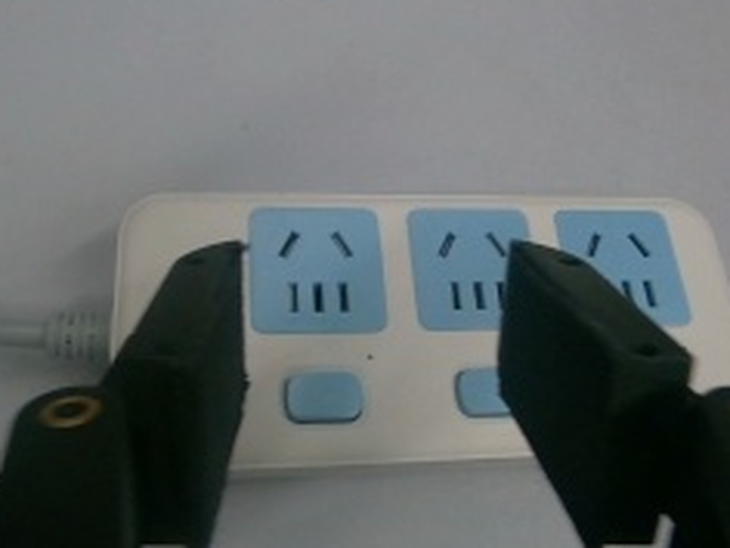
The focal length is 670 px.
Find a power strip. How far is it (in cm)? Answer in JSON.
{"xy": [372, 295], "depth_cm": 17.2}
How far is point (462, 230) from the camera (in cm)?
18.2
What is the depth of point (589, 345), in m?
0.077
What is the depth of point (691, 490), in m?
0.067
